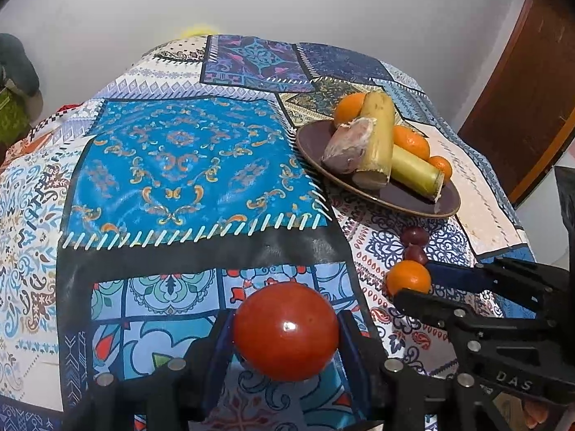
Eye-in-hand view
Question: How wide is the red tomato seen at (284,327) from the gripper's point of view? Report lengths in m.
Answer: 0.045 m.

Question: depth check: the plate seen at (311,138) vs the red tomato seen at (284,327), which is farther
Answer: The plate.

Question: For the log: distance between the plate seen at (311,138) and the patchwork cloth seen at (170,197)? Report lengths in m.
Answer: 0.159 m.

